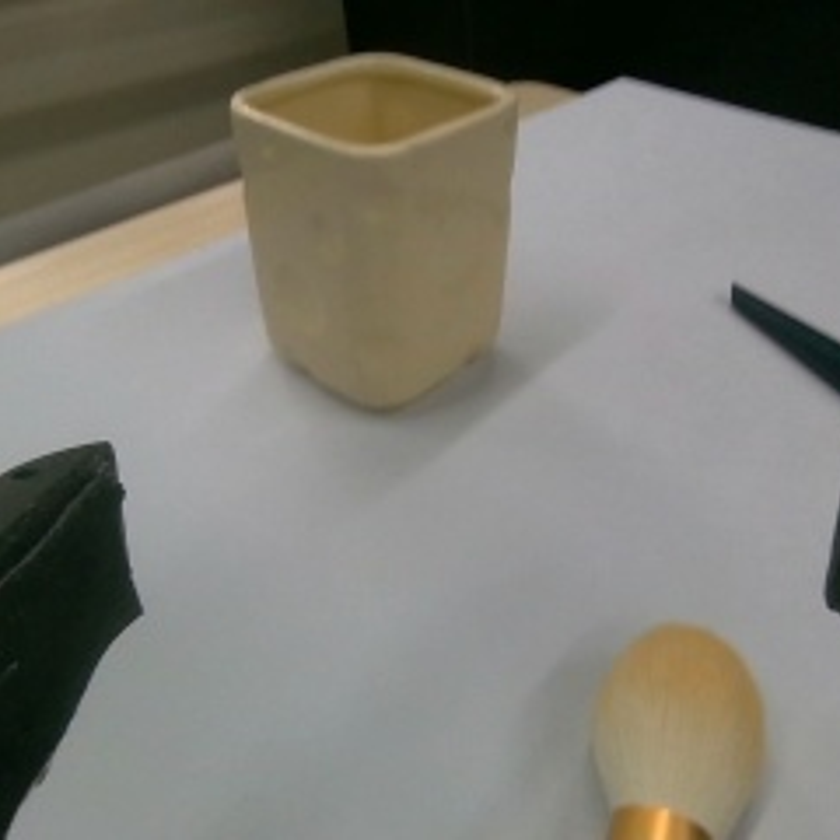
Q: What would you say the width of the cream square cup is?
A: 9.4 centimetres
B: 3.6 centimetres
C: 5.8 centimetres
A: A
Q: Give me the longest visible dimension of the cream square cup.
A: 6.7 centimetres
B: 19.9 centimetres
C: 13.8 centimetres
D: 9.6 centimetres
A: C
